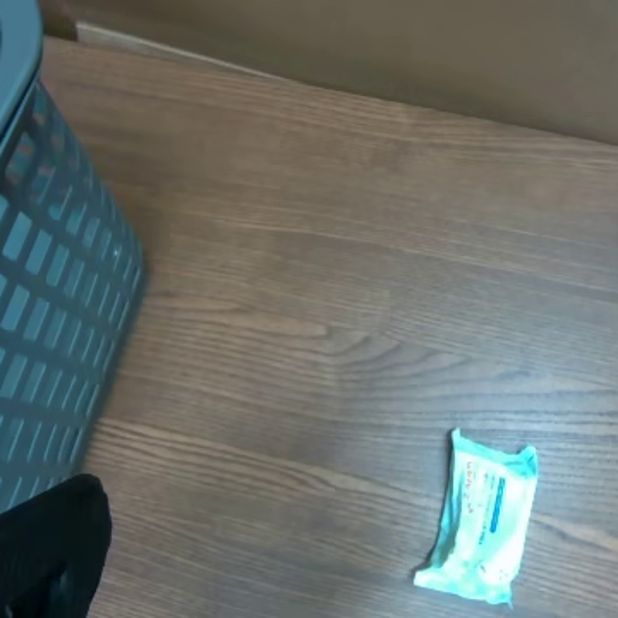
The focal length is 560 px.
- What forward distance along the gripper's axis separates the fingertips from the packet near (471, 569)? No need to be exact.
- About 9 inches
- Across and up/down, how far is the packet near (471, 569) from where the TCP is pointing? No need to be exact.
- 2 inches right, 12 inches down
